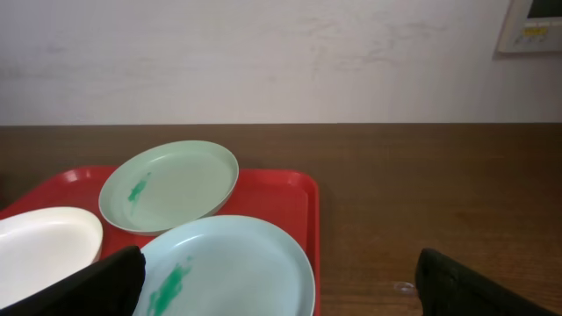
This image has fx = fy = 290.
Depth check: is the spot at pixel (x=482, y=53) in front of the spot at pixel (x=54, y=184) from the camera's point of view? Write 1 for yes and 0 for no. -> 0
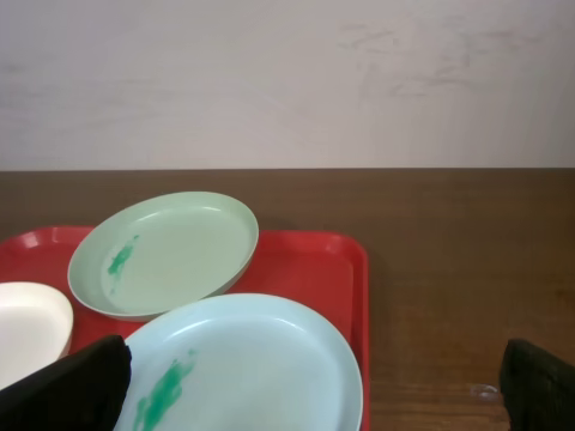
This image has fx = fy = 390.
Depth check: is the spot at pixel (x=137, y=292) in front of the spot at pixel (x=243, y=167) from the camera's point of view? Write 1 for yes and 0 for no. -> 1
